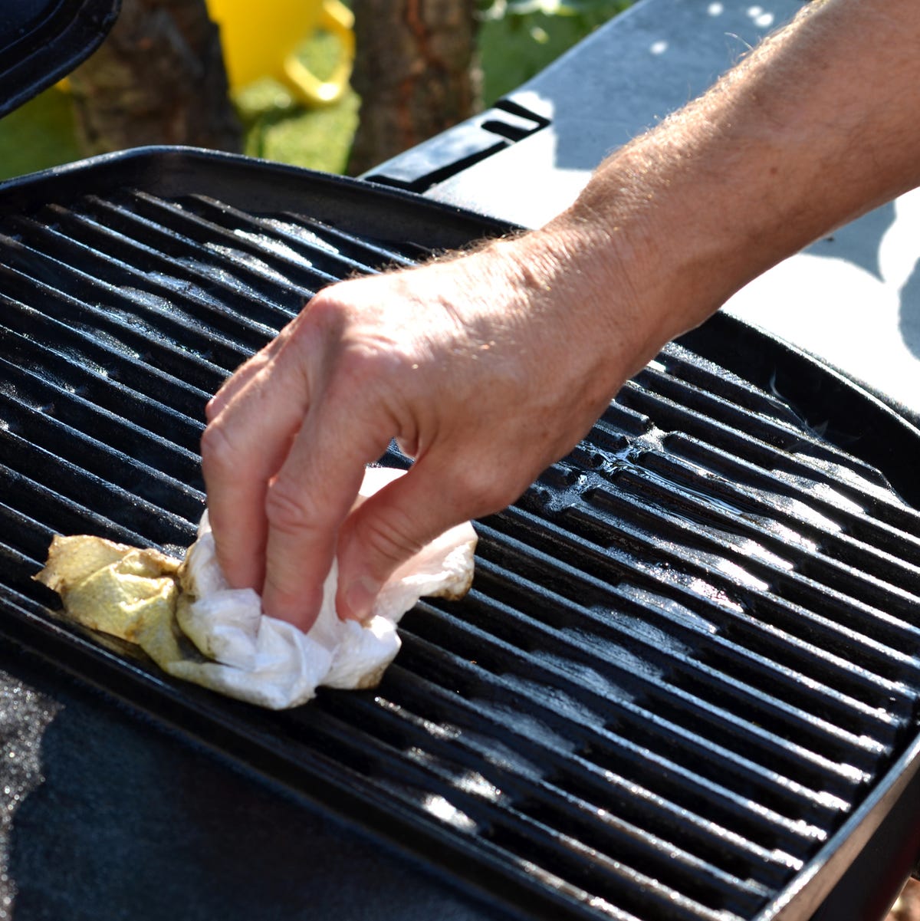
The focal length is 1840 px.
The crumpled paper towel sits 759 mm from the camera.
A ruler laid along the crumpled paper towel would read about 175 mm.
